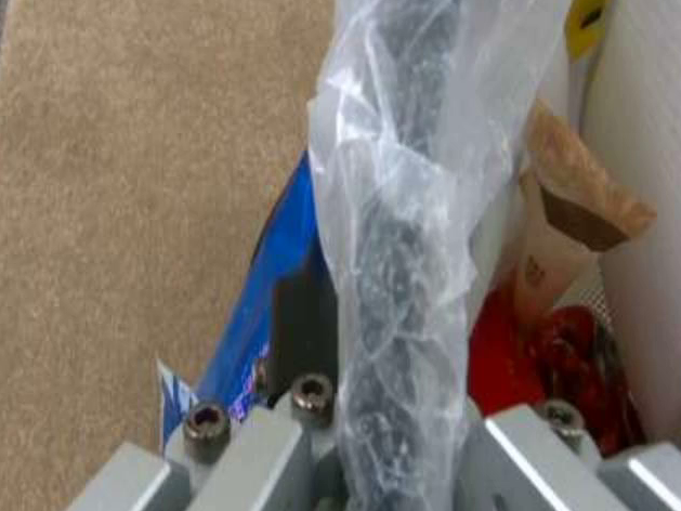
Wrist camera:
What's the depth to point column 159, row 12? Approximately 50.5 cm
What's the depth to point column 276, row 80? Approximately 51.8 cm
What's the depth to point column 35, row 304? Approximately 38.9 cm
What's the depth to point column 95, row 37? Approximately 47.6 cm
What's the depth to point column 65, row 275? Approximately 40.2 cm
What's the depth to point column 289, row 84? Approximately 52.1 cm
